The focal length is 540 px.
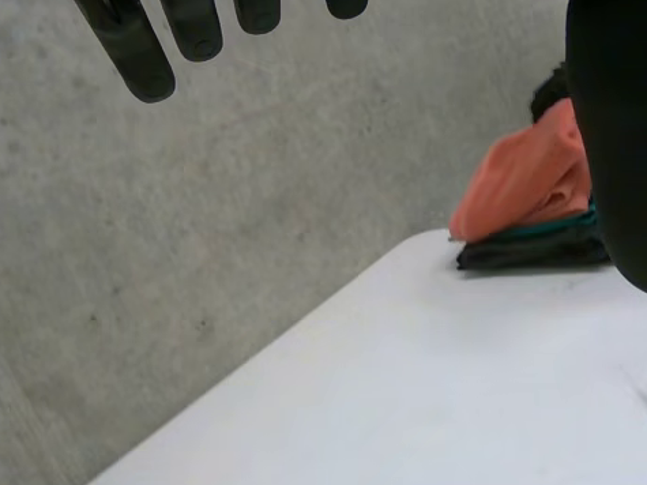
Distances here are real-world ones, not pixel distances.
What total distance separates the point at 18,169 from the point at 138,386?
0.27 meters

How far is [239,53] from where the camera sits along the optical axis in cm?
76.9

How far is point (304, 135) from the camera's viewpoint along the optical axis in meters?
0.84

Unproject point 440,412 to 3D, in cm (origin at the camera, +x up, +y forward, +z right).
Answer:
(-13.9, 44.1, 9.7)

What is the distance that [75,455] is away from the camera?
0.59 meters

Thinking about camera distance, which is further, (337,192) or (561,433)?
(337,192)

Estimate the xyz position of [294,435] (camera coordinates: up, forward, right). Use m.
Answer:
(-0.178, 0.505, -0.026)

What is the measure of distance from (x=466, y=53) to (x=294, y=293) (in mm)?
725

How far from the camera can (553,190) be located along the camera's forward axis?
1.870 ft

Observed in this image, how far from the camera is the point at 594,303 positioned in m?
0.49

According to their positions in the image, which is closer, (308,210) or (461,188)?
(308,210)

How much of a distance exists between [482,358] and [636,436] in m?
0.17

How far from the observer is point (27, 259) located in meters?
0.58

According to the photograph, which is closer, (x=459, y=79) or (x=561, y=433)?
(x=561, y=433)

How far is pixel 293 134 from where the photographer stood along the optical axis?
0.82 meters

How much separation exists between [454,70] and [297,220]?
56.8 centimetres

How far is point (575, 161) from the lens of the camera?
0.56 metres

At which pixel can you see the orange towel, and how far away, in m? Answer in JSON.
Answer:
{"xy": [529, 177], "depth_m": 0.590}
